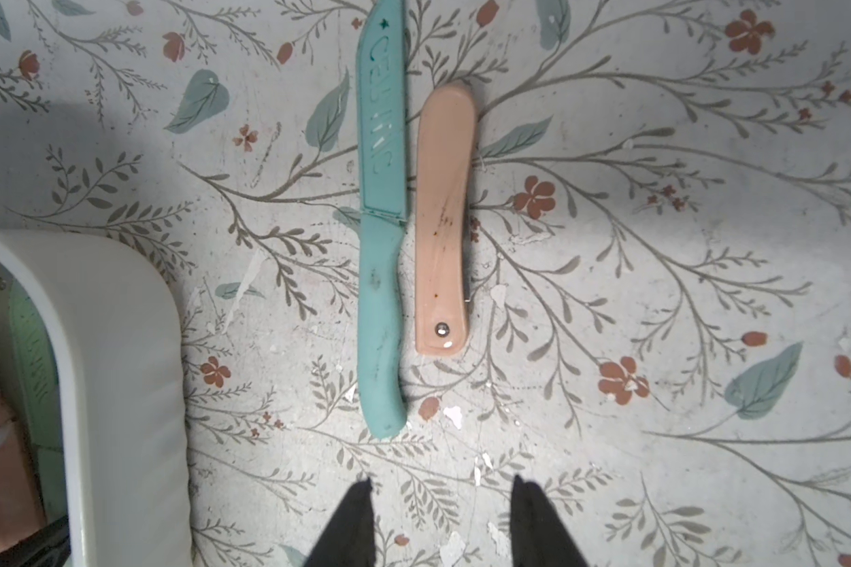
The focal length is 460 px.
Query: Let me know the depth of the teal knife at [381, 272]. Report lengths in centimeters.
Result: Roughly 18.7 cm.
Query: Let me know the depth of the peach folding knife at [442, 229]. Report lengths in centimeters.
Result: Roughly 17.9 cm.
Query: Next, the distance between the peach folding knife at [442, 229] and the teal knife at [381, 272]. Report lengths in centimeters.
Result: Roughly 3.1 cm.
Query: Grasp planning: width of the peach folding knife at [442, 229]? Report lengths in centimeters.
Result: Roughly 2.0 cm.
